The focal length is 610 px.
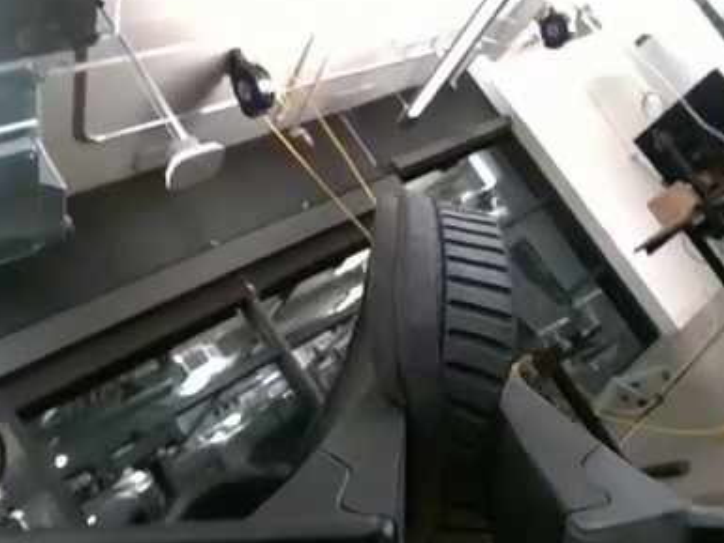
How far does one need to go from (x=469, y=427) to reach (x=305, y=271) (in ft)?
13.28

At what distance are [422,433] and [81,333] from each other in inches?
138.13

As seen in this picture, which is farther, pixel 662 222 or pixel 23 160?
pixel 662 222

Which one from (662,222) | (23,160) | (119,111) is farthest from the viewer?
(119,111)

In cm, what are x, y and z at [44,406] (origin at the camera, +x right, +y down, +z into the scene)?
(-166.4, 71.2, 322.9)

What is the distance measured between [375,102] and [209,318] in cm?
235.5

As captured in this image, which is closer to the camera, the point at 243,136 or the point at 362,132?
the point at 243,136

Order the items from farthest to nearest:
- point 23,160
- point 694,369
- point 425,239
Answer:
point 694,369
point 23,160
point 425,239

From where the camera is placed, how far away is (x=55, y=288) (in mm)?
3304

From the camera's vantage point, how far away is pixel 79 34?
220.0 centimetres

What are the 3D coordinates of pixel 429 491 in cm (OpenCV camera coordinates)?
(1.0, 3.2, 8.8)

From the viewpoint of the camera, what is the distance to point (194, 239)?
12.408ft

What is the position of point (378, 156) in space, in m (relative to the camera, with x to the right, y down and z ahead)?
(0.139, -0.891, 4.800)

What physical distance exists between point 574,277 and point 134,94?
11.559 feet

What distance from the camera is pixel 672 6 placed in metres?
4.88

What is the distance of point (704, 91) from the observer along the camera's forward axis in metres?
2.77

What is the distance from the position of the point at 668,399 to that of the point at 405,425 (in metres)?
4.06

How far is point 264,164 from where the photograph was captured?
167.34 inches

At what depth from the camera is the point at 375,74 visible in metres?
4.69

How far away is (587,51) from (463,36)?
2.58 meters

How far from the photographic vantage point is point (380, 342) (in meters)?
0.10

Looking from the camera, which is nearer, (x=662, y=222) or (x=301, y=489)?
(x=301, y=489)

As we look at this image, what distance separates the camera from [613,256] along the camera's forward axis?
16.361 ft
